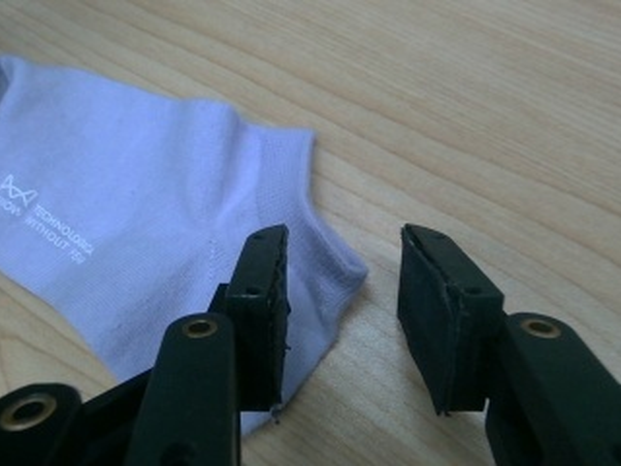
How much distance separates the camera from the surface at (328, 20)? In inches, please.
It's 6.6 inches away.
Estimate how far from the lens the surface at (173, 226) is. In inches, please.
Estimated at 5.1 inches.
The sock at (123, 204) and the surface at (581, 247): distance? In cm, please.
That's roughly 14.0 centimetres.
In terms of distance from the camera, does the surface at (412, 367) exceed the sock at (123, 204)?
no
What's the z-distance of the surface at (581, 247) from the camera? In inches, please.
It's roughly 4.5 inches from the lens.
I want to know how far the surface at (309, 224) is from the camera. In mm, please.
About 103 millimetres from the camera.
